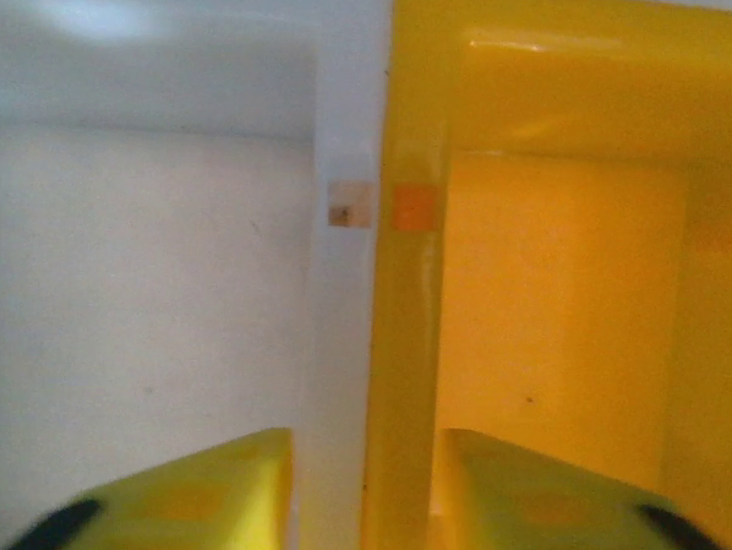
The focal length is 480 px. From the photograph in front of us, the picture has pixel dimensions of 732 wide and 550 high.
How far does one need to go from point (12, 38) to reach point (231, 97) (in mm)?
38

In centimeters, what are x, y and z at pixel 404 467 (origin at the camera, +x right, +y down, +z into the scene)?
(0.6, 3.1, 7.6)

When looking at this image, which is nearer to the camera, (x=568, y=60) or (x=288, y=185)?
(x=568, y=60)

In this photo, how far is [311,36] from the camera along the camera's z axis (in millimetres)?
71

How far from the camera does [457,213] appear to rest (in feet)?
0.49

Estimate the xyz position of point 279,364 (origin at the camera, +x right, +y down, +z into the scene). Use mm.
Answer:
(-27, 28, 151)

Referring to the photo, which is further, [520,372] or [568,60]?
[520,372]

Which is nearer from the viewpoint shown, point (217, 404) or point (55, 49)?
point (55, 49)

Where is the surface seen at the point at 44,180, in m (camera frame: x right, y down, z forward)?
(-0.096, -0.028, 0.139)

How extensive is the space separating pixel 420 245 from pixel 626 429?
0.427 feet

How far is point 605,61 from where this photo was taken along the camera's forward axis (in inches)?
3.05

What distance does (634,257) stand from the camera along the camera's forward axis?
15.5 centimetres

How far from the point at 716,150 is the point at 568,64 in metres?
0.08

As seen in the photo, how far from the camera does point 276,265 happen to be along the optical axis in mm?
148

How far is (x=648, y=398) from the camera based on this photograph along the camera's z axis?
0.523 feet

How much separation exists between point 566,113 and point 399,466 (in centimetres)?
8.2

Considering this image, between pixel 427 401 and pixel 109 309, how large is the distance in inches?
4.44

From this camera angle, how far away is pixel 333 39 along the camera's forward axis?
0.230 ft

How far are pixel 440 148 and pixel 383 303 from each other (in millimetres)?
25

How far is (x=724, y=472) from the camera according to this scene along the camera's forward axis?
14.1 centimetres

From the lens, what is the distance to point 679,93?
9.0 cm
